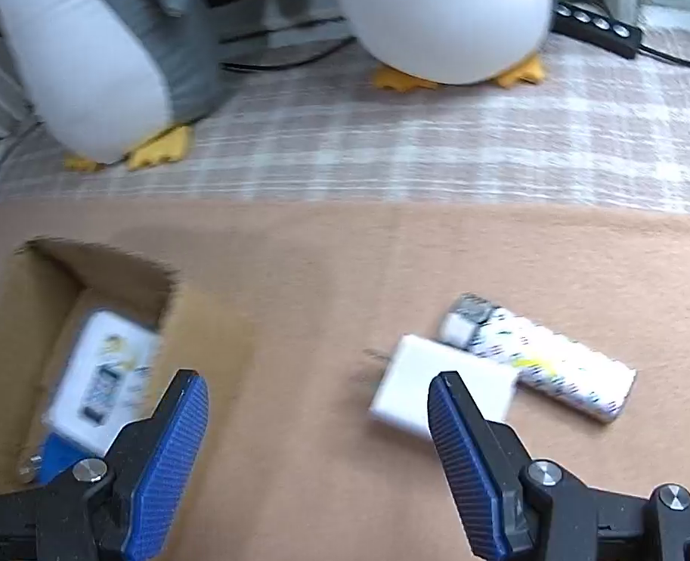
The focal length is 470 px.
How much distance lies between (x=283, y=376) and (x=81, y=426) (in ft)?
0.334

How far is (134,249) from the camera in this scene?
0.297m

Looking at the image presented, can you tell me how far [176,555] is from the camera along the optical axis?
0.192 metres

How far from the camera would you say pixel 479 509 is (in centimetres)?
7.5

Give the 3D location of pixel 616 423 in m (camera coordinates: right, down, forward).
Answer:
(0.108, 0.057, 0.157)

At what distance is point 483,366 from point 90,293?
10.10 inches

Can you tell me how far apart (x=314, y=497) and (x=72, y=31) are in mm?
317

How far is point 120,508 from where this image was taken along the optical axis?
2.61 inches

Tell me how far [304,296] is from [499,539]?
0.580ft

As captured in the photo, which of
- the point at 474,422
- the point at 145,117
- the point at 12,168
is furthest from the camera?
the point at 12,168

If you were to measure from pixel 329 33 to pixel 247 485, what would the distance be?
0.315 m

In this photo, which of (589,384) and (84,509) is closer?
(84,509)

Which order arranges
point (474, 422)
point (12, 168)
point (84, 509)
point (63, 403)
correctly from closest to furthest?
point (84, 509) → point (474, 422) → point (63, 403) → point (12, 168)

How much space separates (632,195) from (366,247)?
138mm

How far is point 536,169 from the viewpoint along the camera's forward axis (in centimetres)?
21.8

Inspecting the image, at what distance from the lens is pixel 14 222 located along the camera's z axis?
0.393 m

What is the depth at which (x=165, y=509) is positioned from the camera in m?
0.079

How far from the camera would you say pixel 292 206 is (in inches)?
10.27

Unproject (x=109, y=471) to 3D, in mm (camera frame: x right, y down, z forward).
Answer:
(-42, 35, 72)

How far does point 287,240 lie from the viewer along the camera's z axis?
0.252m

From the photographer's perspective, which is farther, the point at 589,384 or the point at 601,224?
the point at 601,224

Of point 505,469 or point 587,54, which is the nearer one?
point 505,469

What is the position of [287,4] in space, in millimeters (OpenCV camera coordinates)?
(-45, -227, 335)
